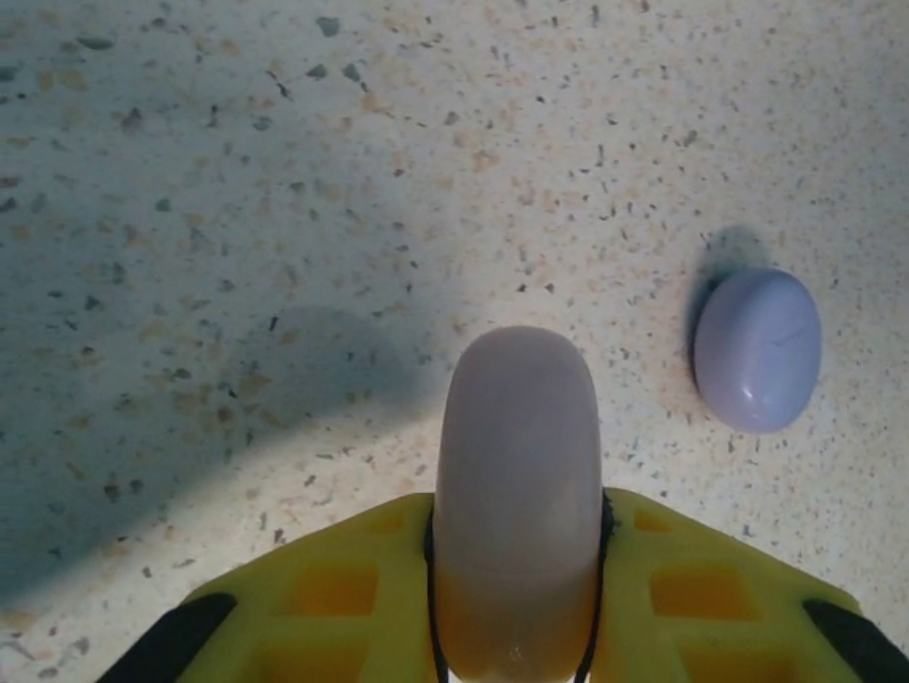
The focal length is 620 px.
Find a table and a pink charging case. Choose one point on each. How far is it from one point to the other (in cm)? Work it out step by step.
Table: at (239, 113), depth ≈ 10.3 cm
Pink charging case: at (515, 461), depth ≈ 7.2 cm
Offset across the image ≈ 6.8 cm
Depth offset = 10.3 - 7.2 = 3.1 cm
Distance = √(offset across the image² + depth offset²) = √(6.8² + 3.1²) = 7.5 cm
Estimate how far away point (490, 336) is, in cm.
8.5
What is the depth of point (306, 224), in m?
0.11
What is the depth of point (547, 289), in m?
0.15
